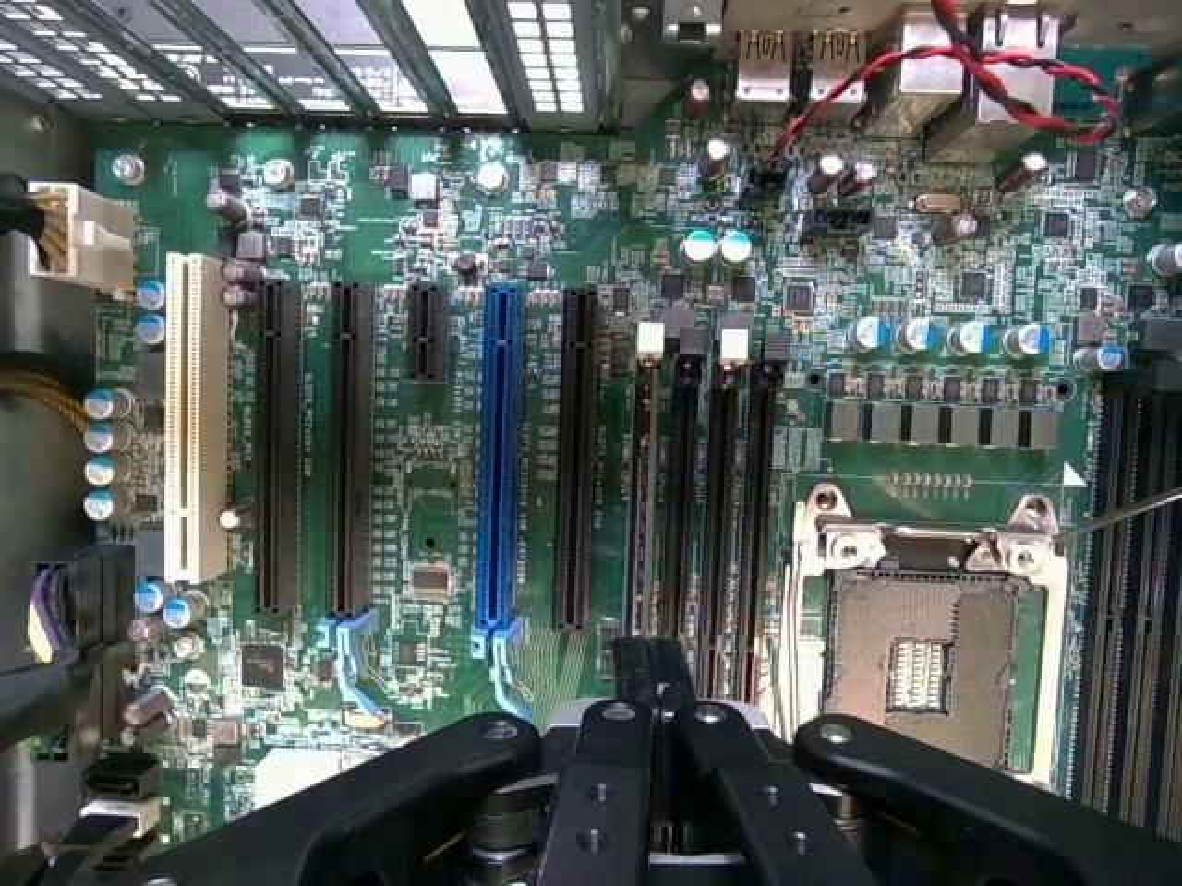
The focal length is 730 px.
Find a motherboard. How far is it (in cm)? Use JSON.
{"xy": [490, 405], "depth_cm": 19.0}
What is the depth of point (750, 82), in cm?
17.6
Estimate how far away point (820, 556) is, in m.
0.20
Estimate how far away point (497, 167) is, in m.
0.19
